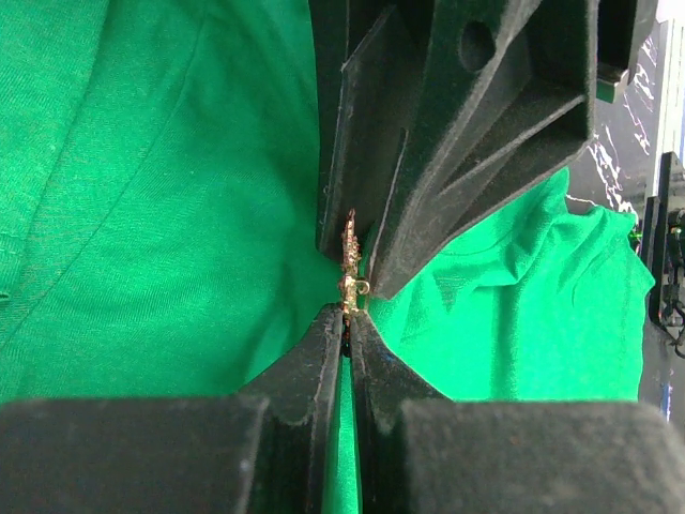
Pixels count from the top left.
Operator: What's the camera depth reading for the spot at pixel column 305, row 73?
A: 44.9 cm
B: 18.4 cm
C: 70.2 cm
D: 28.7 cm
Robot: B
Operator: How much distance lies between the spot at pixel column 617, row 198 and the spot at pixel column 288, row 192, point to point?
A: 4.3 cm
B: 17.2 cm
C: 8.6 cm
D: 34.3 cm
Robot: D
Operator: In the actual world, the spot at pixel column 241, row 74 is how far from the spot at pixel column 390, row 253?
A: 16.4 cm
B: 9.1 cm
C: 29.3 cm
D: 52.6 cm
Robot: B
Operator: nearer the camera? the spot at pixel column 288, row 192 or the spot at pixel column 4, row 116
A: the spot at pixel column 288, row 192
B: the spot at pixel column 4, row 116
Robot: B
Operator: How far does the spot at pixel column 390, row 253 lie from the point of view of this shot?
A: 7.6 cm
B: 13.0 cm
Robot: B
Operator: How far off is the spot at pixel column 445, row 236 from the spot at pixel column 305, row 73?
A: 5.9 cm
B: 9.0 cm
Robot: B
